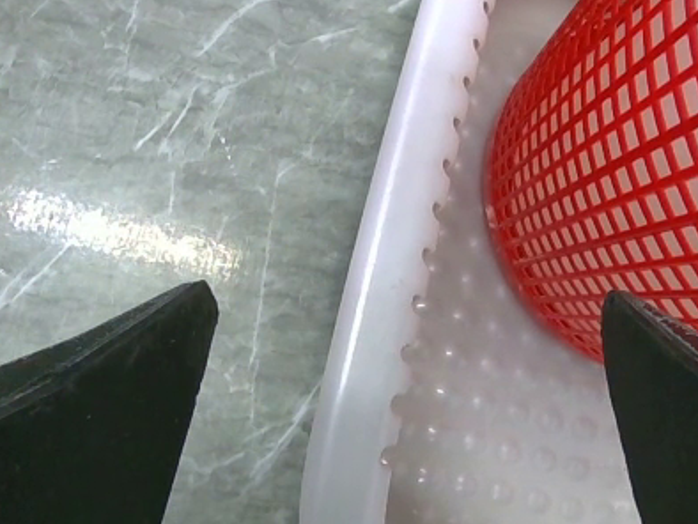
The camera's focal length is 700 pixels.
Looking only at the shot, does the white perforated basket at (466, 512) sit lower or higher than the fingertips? The white perforated basket at (466, 512) is lower in the shot.
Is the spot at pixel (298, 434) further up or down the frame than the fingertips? In the frame, the spot at pixel (298, 434) appears further down.
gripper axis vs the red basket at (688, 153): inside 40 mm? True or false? False.
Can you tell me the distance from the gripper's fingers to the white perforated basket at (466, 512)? I estimate 19.7 cm.
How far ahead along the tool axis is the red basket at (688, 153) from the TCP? About 4.6 cm, forward only.
